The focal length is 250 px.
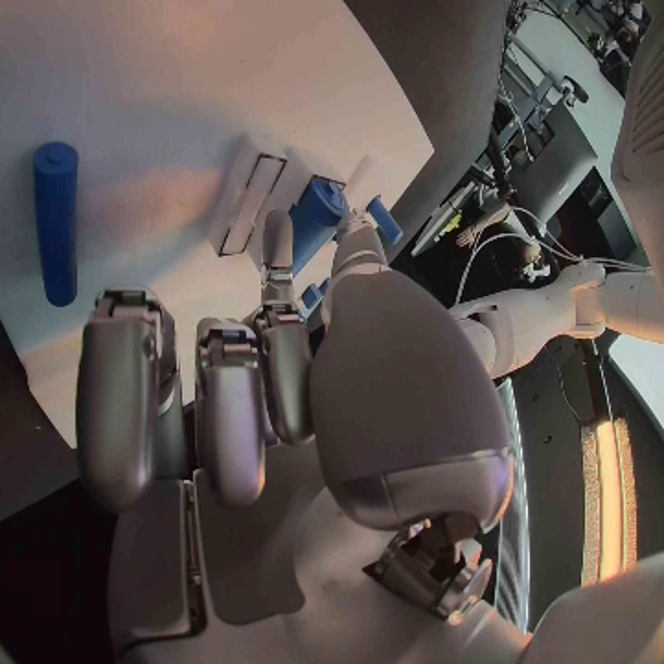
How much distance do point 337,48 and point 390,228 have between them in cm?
15.8

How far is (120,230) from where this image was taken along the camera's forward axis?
0.077m

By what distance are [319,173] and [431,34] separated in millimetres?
122

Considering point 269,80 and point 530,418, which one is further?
point 530,418

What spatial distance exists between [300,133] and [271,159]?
0.099 feet

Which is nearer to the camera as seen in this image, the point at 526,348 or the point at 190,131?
the point at 190,131

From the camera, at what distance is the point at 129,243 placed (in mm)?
85

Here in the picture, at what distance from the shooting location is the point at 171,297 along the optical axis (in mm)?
135

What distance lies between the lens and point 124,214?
0.240 feet

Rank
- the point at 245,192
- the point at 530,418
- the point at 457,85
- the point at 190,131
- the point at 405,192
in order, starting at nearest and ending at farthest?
the point at 190,131
the point at 245,192
the point at 457,85
the point at 405,192
the point at 530,418

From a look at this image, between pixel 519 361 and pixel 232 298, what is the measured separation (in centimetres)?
43.1

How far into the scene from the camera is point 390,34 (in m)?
0.094

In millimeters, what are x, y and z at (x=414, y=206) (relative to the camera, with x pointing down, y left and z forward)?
(-185, -158, 425)

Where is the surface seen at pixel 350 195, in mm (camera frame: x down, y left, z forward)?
(-90, -16, 193)

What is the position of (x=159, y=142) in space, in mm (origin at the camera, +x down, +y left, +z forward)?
(-54, 63, 65)

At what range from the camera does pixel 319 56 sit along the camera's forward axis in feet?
0.270

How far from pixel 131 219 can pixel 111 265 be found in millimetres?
22

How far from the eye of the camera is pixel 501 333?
13.36 inches

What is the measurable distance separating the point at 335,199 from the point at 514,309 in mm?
369

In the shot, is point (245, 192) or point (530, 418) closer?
point (245, 192)

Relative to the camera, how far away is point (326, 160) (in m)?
0.146

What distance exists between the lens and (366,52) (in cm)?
9.6

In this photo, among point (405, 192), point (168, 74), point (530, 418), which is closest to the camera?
point (168, 74)
